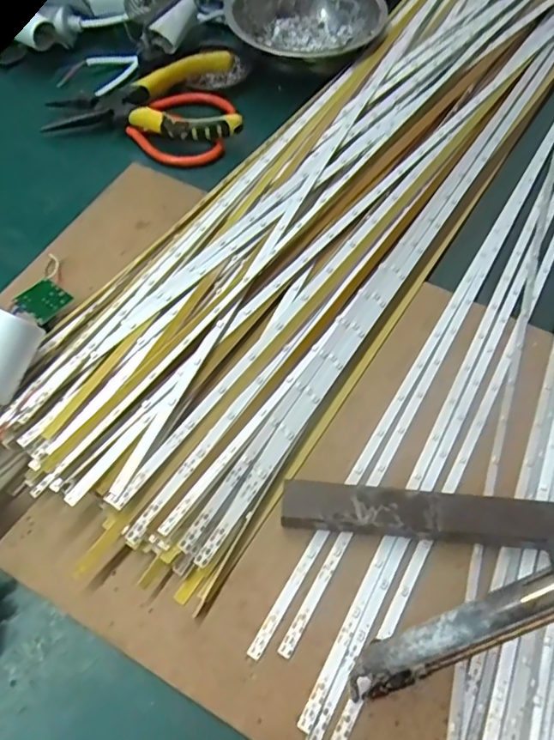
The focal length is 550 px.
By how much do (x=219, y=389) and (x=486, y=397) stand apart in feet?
0.496

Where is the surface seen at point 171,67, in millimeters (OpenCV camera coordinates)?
(-82, -237, 429)

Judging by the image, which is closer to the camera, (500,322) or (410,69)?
(500,322)

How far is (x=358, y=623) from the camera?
250 mm

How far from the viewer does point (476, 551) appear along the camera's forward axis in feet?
0.868

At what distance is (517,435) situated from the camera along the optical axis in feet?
0.971

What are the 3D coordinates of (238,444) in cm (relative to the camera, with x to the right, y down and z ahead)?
(-1.9, 3.7, 27.6)

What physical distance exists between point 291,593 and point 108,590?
8.6cm

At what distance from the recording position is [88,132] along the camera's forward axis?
41.8 centimetres

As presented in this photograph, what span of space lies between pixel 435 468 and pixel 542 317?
0.407 feet

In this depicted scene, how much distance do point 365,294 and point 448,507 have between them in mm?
133

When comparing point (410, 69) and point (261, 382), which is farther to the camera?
point (410, 69)

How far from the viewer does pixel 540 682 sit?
238mm

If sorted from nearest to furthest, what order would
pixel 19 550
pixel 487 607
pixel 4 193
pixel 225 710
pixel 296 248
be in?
pixel 487 607
pixel 225 710
pixel 19 550
pixel 296 248
pixel 4 193

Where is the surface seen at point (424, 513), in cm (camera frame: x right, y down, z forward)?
(7.0, 6.8, 26.0)

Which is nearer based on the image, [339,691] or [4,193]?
[339,691]

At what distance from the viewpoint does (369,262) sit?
0.339 metres

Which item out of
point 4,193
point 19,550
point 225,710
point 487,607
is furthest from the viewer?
point 4,193

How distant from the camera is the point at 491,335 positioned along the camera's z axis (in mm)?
331

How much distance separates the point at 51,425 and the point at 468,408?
0.221m

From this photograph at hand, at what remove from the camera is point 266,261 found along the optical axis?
31.5cm

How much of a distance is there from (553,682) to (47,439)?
25.4 centimetres

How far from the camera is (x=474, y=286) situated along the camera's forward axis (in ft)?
1.129
